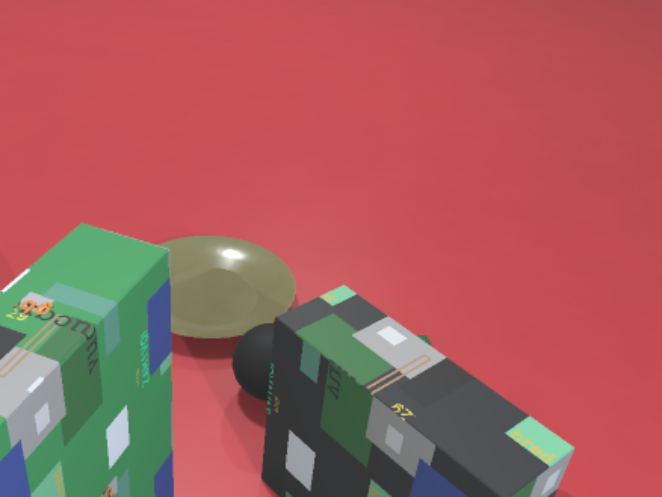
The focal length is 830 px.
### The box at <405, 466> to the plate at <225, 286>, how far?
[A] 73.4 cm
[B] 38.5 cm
[B] 38.5 cm

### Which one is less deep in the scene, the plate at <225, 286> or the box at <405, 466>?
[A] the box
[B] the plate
[A] the box

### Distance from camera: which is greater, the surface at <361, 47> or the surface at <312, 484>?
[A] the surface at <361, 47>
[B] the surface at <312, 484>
[A] the surface at <361, 47>

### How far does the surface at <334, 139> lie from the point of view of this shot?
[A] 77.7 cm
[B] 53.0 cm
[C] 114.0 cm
[C] 114.0 cm

